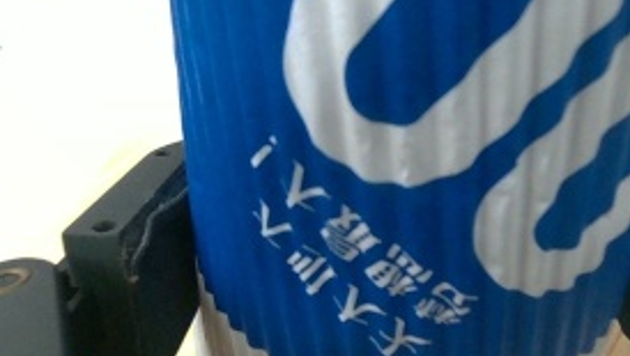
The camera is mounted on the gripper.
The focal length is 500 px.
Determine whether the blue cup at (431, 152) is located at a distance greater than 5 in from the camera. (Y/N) N.
